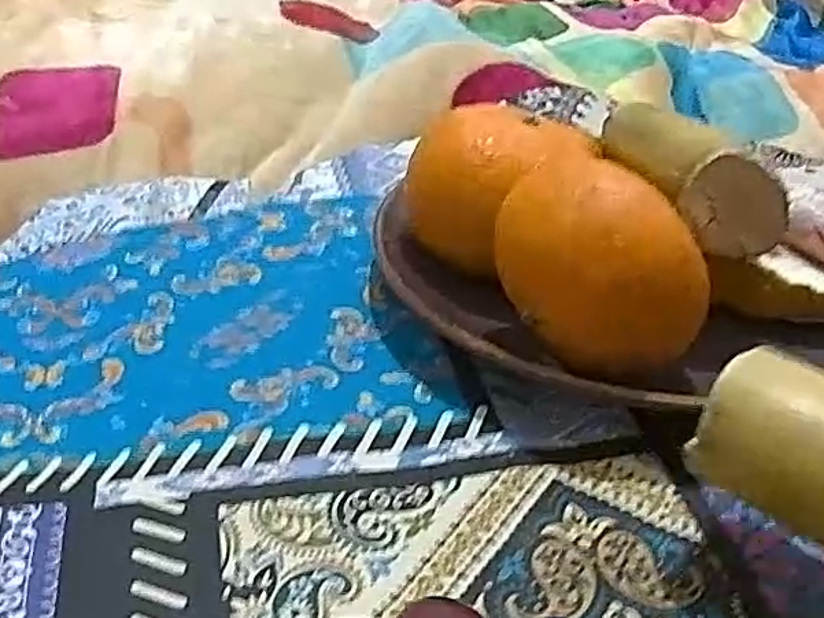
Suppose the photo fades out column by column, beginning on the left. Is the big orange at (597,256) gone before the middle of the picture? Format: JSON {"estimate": "no"}
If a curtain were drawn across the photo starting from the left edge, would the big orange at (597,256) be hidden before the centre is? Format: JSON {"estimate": "no"}
